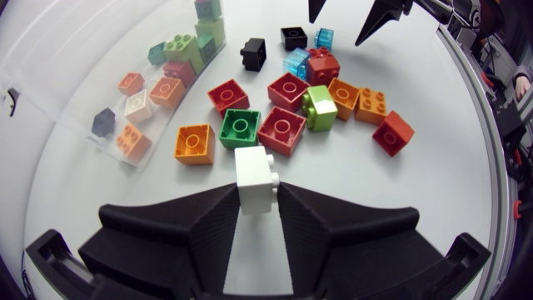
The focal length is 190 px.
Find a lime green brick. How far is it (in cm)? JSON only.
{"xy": [319, 107], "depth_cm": 15.3}
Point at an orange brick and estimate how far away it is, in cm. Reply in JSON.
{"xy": [195, 138], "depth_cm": 16.6}
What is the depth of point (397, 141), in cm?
14.5
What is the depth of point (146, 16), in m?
0.115
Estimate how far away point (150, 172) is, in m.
0.174
